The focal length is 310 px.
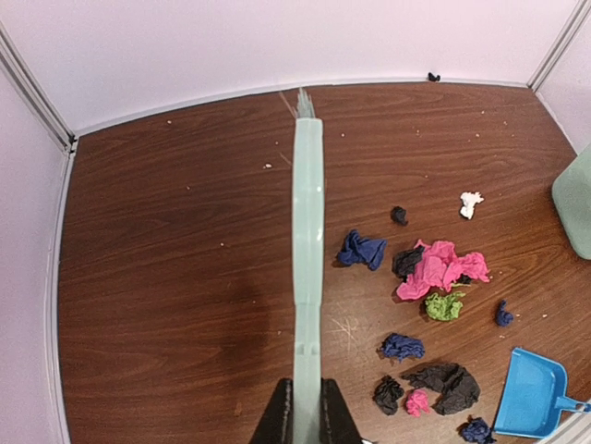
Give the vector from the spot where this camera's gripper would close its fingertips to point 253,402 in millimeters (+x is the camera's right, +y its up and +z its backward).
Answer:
(-60, -151, -235)

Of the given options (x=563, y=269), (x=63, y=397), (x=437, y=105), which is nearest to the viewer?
(x=63, y=397)

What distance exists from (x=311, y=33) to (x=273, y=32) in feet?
0.224

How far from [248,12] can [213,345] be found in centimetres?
49.9

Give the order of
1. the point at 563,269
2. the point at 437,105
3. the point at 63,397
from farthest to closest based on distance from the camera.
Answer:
the point at 437,105, the point at 563,269, the point at 63,397

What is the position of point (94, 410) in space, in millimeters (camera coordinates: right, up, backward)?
(-278, -238, -302)

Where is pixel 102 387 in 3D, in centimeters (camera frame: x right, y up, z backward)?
(-26.5, -20.6, -31.7)

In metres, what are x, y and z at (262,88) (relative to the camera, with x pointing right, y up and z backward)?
(-0.078, 0.273, -0.550)

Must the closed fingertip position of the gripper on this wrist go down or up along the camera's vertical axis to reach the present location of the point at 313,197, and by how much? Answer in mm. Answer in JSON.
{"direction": "up", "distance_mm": 64}

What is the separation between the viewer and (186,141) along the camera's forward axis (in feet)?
1.596

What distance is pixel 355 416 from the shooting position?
1.068 feet

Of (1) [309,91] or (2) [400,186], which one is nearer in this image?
(2) [400,186]

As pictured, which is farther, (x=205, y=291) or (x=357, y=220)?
(x=357, y=220)

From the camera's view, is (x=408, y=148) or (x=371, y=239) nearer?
(x=371, y=239)

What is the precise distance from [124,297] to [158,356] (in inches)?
3.79

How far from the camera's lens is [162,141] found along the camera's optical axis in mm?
485

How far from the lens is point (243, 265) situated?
0.401 metres

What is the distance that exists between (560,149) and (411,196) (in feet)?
1.562

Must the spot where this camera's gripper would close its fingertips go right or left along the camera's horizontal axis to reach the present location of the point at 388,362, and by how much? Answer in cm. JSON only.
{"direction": "right", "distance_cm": 10.5}

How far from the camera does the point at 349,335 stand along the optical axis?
0.368m

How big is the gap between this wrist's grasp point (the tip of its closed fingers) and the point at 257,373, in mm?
283

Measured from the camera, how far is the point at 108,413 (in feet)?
0.995

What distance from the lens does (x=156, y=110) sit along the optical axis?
52.2 cm

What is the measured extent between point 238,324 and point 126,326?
15.7 cm

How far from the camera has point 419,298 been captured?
0.391 metres

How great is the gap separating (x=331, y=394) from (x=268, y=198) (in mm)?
381

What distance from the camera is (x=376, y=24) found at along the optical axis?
1.569 feet
